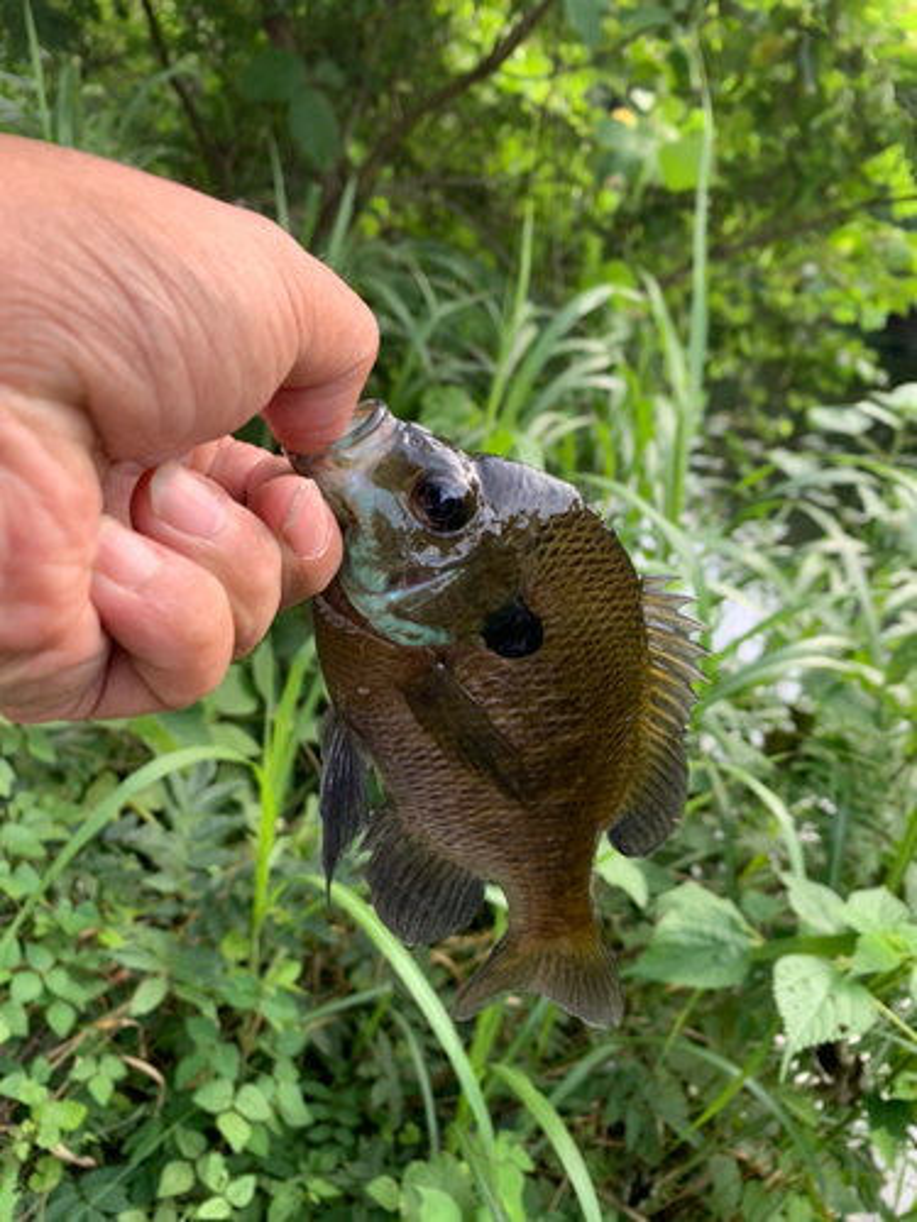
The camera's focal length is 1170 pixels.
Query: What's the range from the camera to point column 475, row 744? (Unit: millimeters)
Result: Around 234 mm.
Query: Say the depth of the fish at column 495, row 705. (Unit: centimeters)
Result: Around 23.5 cm.
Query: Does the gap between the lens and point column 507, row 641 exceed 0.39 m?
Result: No.
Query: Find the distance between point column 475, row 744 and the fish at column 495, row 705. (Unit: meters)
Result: Around 0.009 m.
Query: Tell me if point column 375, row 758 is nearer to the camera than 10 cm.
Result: No.
